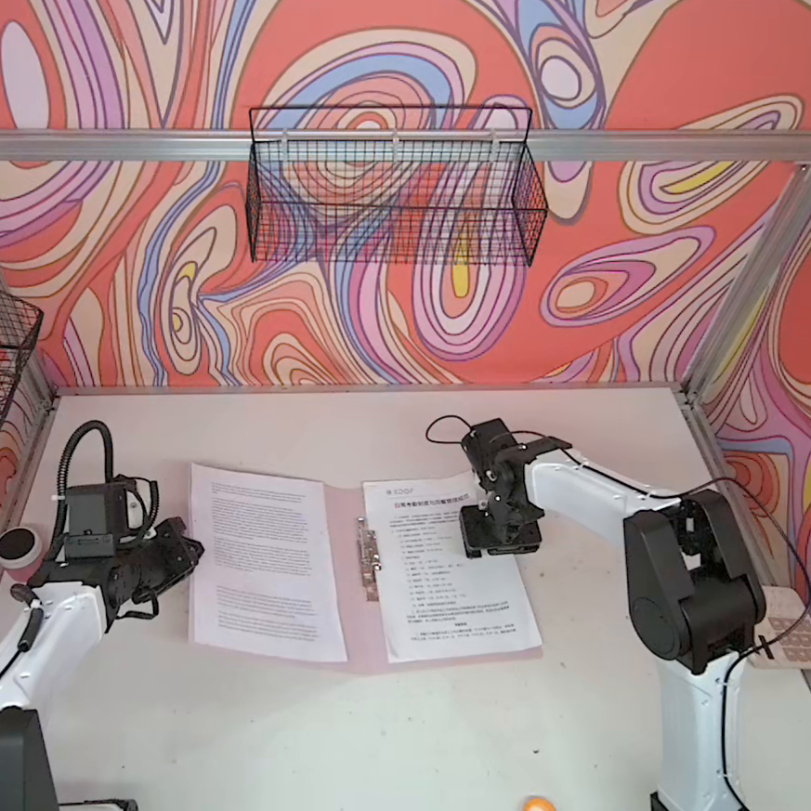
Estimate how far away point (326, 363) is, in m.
1.243
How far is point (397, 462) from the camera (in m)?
1.124
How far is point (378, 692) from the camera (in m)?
0.890
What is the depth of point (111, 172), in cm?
97.1
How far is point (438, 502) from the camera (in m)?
1.077
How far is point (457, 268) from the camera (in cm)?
111.0
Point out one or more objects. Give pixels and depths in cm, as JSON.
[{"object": "orange tape ring", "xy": [534, 804], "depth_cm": 79.0}]
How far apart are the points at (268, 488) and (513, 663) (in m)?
0.434
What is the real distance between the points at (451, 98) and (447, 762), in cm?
85.8
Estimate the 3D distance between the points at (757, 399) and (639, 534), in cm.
71.0
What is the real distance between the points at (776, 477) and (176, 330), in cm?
100.0
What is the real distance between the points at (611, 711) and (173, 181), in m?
0.944
